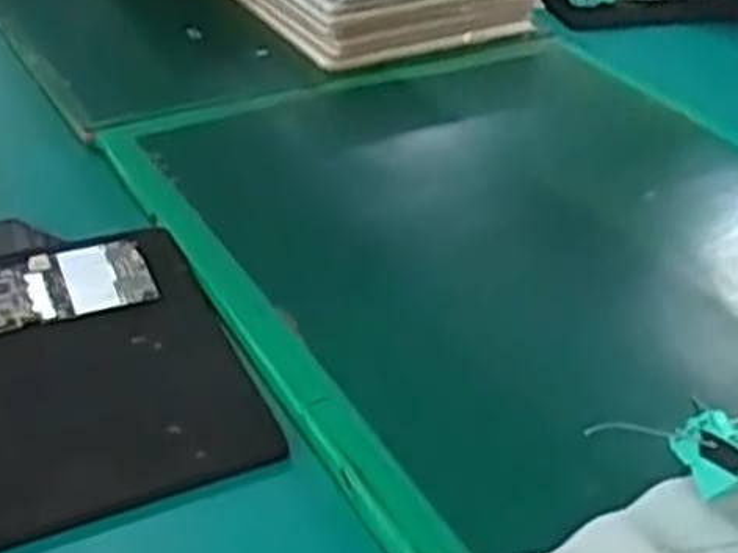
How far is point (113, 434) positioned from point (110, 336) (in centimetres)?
7.6

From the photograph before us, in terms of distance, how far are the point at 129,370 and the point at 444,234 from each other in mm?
298

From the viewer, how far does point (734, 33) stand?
1066mm

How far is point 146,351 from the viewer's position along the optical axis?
2.136 feet

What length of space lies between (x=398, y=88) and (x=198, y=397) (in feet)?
1.275

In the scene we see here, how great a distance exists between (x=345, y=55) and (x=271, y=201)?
17.0cm

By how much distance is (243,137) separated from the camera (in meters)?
0.841

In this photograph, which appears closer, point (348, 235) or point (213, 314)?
point (213, 314)

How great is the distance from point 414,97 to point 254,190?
0.162 meters

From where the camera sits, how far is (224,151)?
0.835m

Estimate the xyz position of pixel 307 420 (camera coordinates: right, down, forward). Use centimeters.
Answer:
(-3.4, 7.9, 61.4)

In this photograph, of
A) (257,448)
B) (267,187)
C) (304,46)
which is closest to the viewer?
(257,448)

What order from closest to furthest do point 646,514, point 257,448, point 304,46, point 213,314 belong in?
point 646,514 → point 257,448 → point 213,314 → point 304,46

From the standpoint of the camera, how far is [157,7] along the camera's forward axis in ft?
3.346

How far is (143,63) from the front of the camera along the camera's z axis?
1.055 m

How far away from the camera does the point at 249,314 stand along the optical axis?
68.1 centimetres

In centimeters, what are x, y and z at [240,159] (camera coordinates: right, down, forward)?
(-9.8, -9.0, 83.5)

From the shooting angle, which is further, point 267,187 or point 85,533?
point 267,187

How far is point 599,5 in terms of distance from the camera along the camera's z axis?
108.6 cm

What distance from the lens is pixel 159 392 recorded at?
62.4 cm

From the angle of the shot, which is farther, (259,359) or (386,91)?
(386,91)

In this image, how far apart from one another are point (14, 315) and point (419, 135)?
36.0 cm

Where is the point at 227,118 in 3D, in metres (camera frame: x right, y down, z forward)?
(-0.109, -0.122, 0.841)
